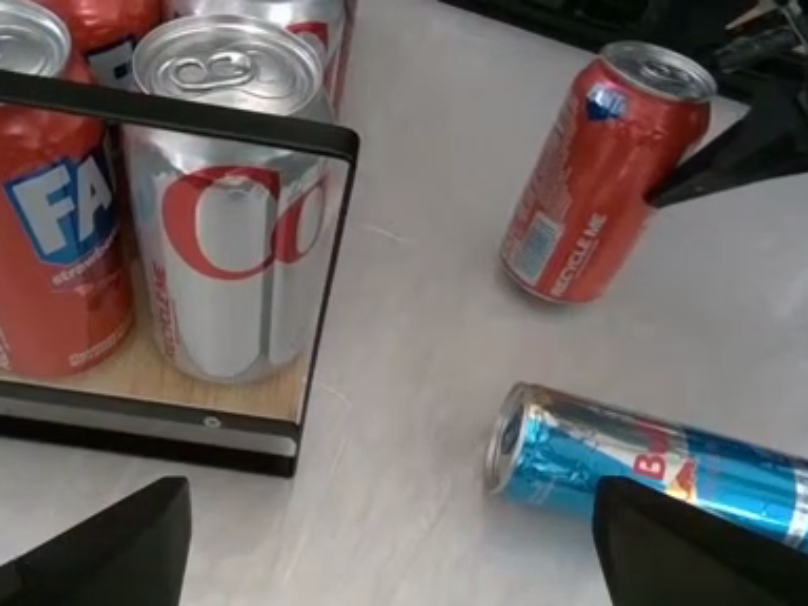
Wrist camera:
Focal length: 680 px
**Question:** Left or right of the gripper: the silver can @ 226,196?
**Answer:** Left.

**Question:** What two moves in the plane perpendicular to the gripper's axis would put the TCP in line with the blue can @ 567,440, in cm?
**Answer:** Right 8.8 cm / down 6.0 cm.

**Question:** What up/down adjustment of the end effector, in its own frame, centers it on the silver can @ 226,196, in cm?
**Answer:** Up 4.0 cm.

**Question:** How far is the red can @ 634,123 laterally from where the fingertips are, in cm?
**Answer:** Right 11.9 cm.

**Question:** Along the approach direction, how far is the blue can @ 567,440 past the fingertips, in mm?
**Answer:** 157 mm.

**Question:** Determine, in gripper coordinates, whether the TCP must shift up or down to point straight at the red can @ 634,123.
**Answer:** Up.

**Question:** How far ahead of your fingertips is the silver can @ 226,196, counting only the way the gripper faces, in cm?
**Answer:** 10.1 cm.

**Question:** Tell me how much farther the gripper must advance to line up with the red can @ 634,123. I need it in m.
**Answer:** 0.207 m.

